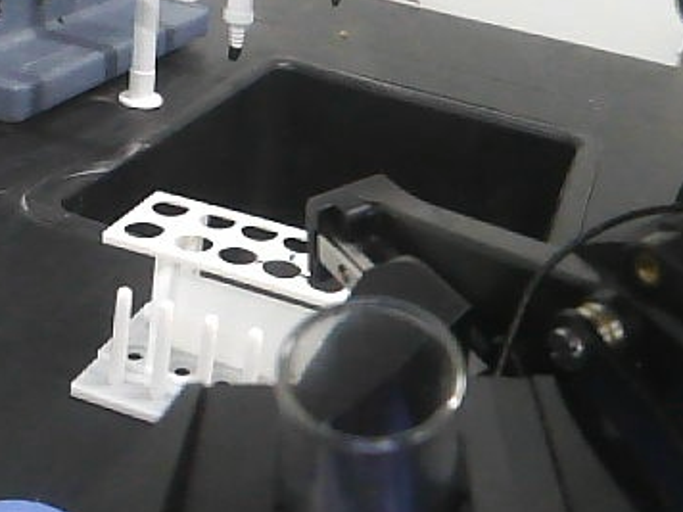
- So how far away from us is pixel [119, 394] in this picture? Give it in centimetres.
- 57.1 cm
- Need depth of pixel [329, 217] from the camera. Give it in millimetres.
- 224 mm
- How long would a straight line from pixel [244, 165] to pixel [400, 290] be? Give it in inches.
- 37.4 in
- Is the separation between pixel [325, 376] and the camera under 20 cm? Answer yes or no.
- yes
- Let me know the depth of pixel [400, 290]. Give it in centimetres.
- 19.9 cm
